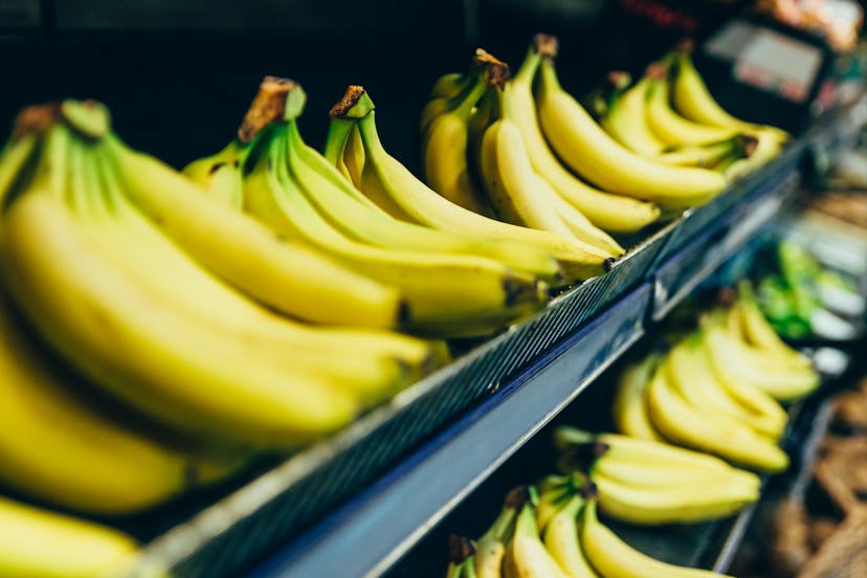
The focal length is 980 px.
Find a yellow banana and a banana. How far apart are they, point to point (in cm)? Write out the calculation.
Yellow banana: at (254, 250), depth ≈ 45.0 cm
Banana: at (253, 319), depth ≈ 43.7 cm
Difference across the image ≈ 3.1 cm
Depth difference = 45.0 − 43.7 = 1.3 cm
Straight-line distance = √(difference across the image² + depth difference²) = √(3.1² + 1.3²) = 3.4 cm
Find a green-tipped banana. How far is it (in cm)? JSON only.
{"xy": [557, 173], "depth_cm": 77.4}
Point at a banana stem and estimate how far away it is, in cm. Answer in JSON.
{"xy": [271, 106], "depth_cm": 49.6}
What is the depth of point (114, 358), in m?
0.394
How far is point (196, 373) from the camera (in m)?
0.396
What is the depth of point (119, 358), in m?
0.393
